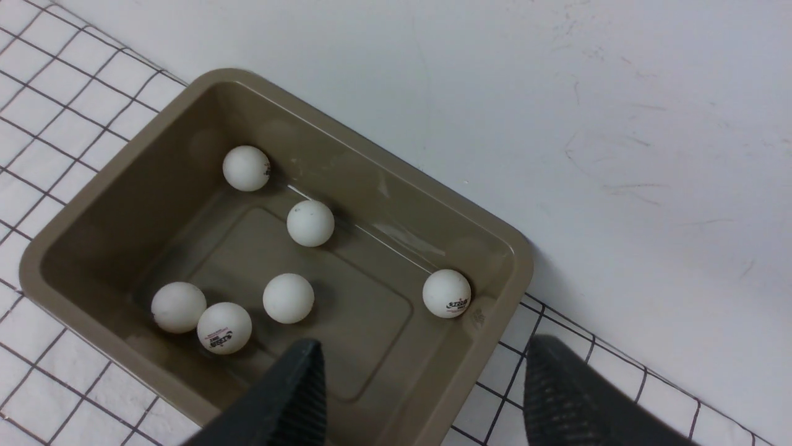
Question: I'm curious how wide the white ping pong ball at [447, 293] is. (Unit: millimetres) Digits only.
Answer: 40

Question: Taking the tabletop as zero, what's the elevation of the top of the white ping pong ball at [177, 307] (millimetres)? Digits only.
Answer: 39

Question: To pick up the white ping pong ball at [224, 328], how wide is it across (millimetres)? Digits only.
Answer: 39

